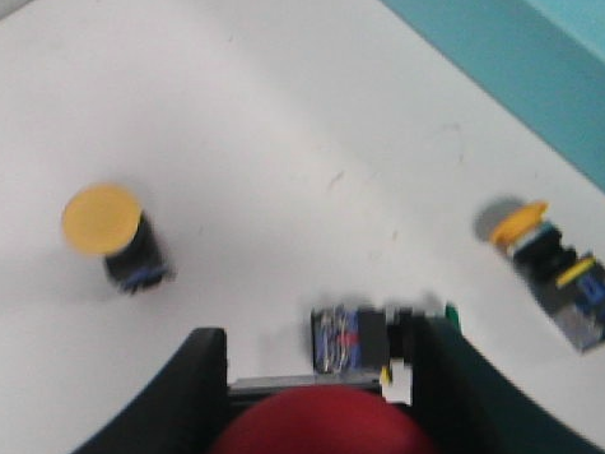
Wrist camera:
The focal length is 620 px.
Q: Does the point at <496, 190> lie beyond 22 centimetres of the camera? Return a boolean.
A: true
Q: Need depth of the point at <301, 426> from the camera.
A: Around 8.6 centimetres.
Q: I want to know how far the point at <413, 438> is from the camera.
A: Its depth is about 8.8 centimetres.
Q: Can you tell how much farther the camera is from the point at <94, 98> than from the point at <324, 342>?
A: Looks like 10.1 centimetres.
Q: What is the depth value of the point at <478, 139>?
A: Depth: 38.7 centimetres.
